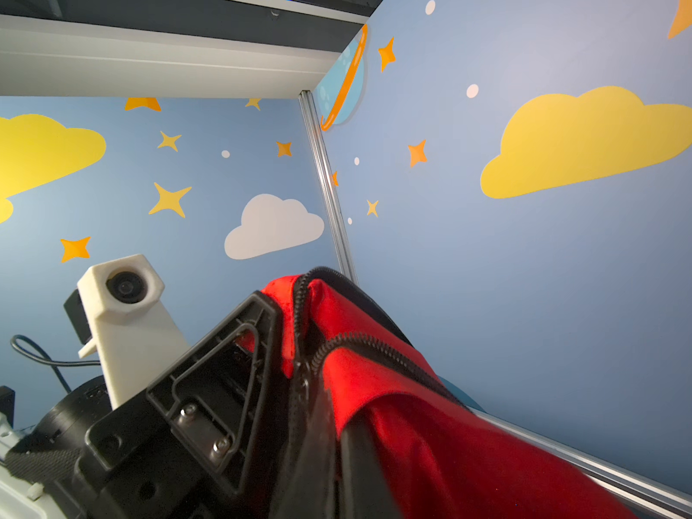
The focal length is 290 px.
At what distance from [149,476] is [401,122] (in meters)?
0.680

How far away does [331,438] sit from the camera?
0.243 feet

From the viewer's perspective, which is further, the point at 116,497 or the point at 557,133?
the point at 557,133

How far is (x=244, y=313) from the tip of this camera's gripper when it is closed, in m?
0.063

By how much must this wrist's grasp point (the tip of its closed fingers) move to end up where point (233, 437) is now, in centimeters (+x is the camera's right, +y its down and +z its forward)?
(-4.5, 3.2, 3.8)

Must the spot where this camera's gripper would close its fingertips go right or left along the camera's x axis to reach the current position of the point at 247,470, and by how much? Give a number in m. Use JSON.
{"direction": "left", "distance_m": 0.036}

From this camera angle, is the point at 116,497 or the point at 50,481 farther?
the point at 50,481

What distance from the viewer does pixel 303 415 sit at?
124mm

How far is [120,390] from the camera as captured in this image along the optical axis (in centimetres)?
15.1

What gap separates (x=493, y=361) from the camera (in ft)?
2.059

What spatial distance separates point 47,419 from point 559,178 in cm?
60.9

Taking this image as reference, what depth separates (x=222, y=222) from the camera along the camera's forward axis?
2.513 ft

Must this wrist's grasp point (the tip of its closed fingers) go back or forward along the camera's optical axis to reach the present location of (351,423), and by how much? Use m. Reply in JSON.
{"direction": "back", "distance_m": 0.020}

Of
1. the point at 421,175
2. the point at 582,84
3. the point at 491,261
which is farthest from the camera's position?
the point at 421,175

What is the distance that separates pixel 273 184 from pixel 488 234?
593 millimetres

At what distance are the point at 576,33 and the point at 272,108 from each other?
28.82 inches

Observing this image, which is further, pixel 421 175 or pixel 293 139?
pixel 293 139

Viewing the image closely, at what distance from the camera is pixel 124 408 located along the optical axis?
132mm

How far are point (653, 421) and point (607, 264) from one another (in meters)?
0.216

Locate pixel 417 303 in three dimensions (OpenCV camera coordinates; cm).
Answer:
(18.1, 10.1, 75.9)

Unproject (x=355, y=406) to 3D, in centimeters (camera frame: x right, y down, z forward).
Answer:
(0.2, 3.5, 7.8)

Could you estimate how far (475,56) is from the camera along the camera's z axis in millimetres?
485

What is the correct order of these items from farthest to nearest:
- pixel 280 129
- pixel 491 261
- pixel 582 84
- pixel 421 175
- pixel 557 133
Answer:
pixel 280 129
pixel 421 175
pixel 491 261
pixel 557 133
pixel 582 84

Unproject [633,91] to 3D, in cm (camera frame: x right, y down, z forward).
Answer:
(35.2, -19.3, 36.0)

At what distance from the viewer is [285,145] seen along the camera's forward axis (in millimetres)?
878

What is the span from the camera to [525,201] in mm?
491
